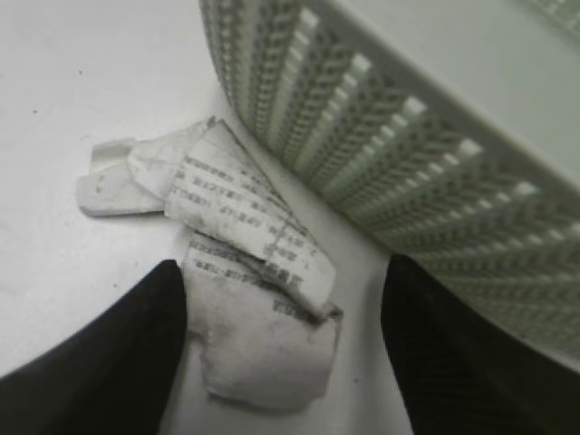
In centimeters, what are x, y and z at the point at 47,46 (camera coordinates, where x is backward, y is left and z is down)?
(-13.6, 7.4, -4.7)

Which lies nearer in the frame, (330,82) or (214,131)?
(330,82)

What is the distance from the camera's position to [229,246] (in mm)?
114

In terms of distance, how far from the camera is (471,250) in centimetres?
10.2

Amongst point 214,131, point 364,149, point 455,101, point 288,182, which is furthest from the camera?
point 288,182

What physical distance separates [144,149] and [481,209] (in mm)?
88

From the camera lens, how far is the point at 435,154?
8.0 centimetres

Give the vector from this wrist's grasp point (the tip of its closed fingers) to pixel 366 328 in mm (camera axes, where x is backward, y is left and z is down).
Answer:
(-19, -25, 15)

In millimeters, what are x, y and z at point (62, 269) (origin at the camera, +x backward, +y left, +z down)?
(-123, 63, 19)

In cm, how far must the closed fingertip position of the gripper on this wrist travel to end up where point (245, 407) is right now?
3.5

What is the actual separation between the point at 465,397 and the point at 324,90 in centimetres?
5.9

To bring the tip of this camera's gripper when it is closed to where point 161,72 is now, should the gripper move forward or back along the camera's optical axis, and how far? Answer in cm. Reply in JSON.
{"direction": "forward", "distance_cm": 2.2}

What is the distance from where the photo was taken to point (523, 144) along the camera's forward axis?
6.5 centimetres

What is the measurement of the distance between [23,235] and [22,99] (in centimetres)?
4.0

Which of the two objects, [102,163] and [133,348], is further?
[102,163]

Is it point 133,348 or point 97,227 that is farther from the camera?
point 97,227

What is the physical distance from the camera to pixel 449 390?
3.19 inches

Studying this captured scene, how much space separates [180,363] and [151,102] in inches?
3.10

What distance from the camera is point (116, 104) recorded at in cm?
13.7

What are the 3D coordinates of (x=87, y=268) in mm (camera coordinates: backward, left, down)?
(-124, 57, 19)

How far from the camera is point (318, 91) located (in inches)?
3.47

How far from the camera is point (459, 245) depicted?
104 millimetres

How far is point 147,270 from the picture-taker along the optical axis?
0.128 meters

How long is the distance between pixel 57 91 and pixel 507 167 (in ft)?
0.409

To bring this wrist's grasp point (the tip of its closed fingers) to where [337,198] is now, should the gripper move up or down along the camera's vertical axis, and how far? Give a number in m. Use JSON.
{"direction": "up", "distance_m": 0.026}

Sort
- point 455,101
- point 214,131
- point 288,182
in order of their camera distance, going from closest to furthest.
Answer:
point 455,101
point 214,131
point 288,182

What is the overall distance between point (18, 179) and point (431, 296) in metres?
0.114
